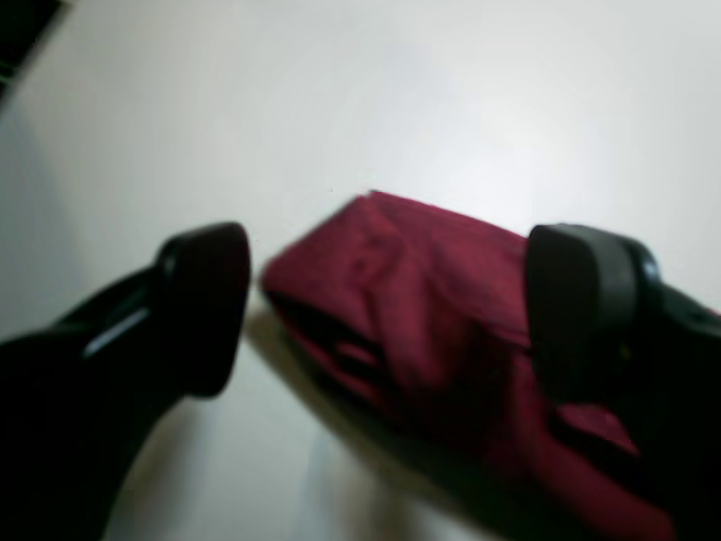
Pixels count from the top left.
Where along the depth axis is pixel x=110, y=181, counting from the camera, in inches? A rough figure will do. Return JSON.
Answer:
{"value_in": 8}
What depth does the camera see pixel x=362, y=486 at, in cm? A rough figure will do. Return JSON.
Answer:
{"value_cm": 16}
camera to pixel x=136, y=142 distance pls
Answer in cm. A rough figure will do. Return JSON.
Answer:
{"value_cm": 21}
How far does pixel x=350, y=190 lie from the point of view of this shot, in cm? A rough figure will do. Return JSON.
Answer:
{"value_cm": 20}
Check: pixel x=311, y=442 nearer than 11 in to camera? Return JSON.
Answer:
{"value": true}
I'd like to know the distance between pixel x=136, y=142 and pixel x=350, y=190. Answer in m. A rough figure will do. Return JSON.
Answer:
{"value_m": 0.10}
